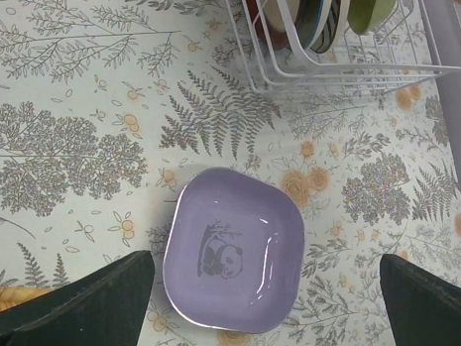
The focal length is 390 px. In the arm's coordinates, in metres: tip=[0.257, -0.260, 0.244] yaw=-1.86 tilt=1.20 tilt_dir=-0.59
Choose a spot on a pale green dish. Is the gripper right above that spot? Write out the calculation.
Pale green dish: at (372, 4)
Where the gripper would land: (103, 282)
Error right in the picture: about 0.180 m
Error up in the picture: about 0.264 m
Picture right, in the arm's axes = (cos(yaw), sin(yaw)) = (cos(-1.86), sin(-1.86)) = (-0.285, -0.958)
Picture up, in the arm's axes = (-sin(yaw), cos(yaw)) = (0.958, -0.285)
Move = error right * picture right + error up * picture up = 0.180 * (-0.285, -0.958) + 0.264 * (0.958, -0.285) = (0.202, -0.248) m
New position = tip + move = (0.257, -0.260) + (0.202, -0.248) = (0.459, -0.508) m
Distance to move = sqrt(0.202^2 + (-0.248)^2) = 0.320 m
Lined up (within 0.02 m)? 0.320 >= 0.02, so no
